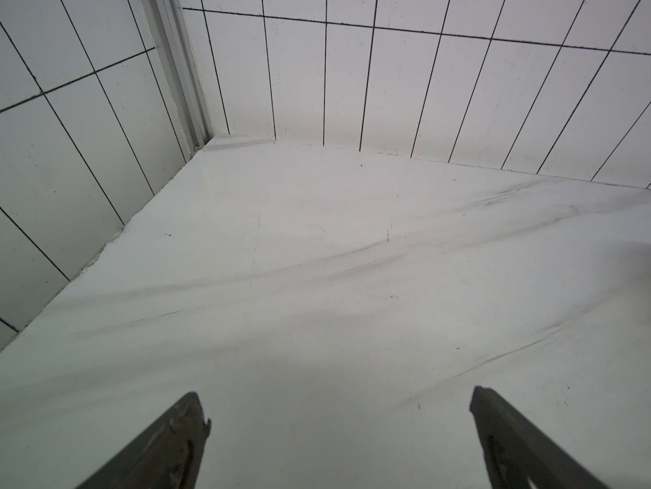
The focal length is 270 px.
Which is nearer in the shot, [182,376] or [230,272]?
[182,376]

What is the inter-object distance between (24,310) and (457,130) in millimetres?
509

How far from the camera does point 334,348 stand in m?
0.194

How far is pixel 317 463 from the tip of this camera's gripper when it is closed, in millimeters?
83

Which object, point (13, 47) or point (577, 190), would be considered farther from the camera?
point (577, 190)

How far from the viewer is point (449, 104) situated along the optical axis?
36.6cm

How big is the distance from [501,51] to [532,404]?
356mm

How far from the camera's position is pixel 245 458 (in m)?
0.150

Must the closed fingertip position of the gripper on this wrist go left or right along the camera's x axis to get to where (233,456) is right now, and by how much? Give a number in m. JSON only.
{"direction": "left", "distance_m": 0.052}

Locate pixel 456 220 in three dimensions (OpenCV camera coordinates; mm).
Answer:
(142, -25, 296)

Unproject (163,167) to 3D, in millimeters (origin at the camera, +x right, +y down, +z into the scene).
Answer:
(-222, -99, 379)

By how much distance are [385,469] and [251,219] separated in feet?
0.726

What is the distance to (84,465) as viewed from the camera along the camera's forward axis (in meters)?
0.146

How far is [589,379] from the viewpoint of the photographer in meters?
0.186

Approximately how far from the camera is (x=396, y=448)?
156 millimetres

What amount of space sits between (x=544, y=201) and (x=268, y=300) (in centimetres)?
34.6

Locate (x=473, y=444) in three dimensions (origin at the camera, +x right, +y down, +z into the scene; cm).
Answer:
(8.6, 10.9, 15.8)

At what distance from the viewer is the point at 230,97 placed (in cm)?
40.4

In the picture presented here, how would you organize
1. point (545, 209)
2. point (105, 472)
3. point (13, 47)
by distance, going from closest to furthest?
point (105, 472)
point (13, 47)
point (545, 209)

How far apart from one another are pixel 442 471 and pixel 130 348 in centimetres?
20.8

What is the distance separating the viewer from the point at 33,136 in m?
0.235

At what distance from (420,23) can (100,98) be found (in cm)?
36.2

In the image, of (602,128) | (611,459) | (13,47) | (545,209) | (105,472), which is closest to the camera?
(105,472)

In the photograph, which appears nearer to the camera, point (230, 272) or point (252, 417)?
point (252, 417)

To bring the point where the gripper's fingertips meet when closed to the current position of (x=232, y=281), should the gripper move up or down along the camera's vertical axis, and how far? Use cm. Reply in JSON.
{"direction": "up", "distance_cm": 2.2}

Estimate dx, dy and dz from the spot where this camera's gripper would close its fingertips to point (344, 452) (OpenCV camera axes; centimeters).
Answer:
(0.9, 5.9, 5.9)

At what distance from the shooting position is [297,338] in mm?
197
